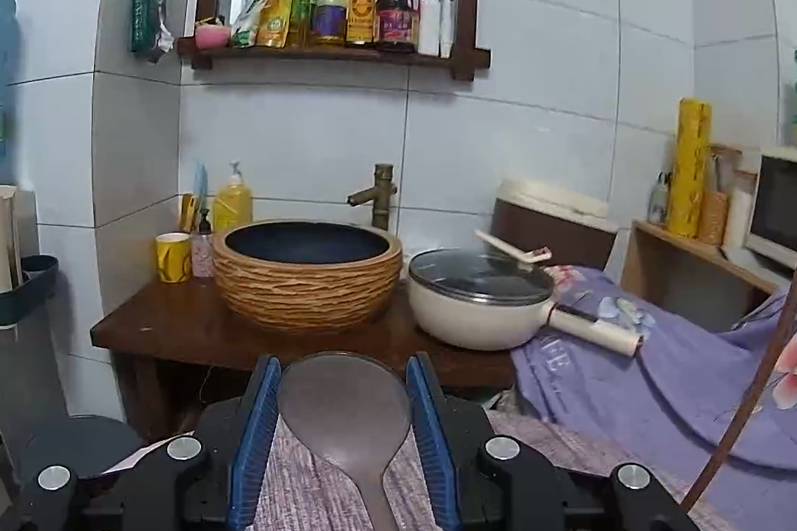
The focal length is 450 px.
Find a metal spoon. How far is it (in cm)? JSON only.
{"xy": [340, 402], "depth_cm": 11.8}
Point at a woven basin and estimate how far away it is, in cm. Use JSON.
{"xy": [287, 274], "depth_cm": 73.2}
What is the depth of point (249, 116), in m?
1.093
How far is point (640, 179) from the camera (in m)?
1.076
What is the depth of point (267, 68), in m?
1.060
